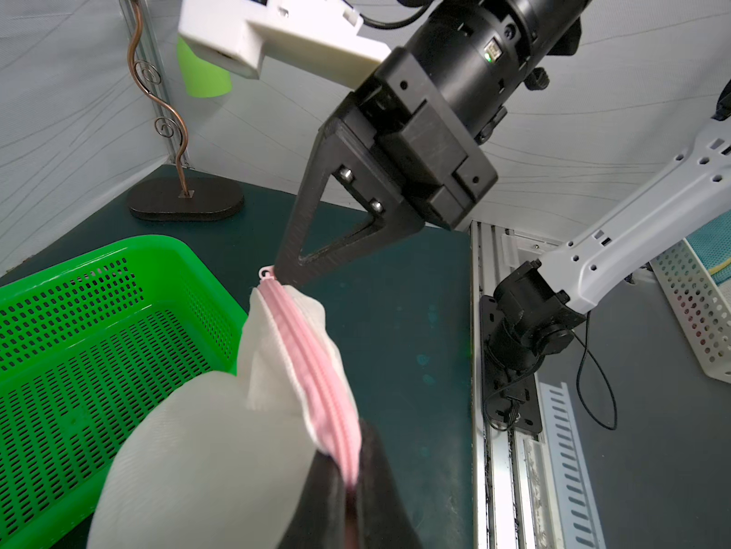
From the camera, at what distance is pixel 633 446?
0.410 m

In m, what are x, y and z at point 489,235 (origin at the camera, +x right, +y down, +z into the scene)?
(0.260, -0.078, 0.662)

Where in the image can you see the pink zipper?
(310, 362)

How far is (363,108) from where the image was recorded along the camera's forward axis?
0.459 feet

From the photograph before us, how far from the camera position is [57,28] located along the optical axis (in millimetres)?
454

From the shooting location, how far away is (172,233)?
551mm

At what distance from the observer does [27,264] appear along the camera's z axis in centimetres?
47.3

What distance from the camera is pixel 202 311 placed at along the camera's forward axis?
0.393m

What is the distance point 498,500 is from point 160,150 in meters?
0.888

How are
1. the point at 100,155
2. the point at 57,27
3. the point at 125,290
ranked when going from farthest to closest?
the point at 100,155
the point at 57,27
the point at 125,290

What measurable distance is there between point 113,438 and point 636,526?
572 mm

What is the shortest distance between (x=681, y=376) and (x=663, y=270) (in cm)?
21.0

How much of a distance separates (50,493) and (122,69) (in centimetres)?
66.3

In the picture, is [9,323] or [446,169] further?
[9,323]

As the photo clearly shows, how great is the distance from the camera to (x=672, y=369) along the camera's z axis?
0.496 m

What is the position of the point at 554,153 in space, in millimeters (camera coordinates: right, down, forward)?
(340, -204, 565)

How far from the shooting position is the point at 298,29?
122mm

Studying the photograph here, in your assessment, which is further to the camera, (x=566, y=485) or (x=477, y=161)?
(x=566, y=485)
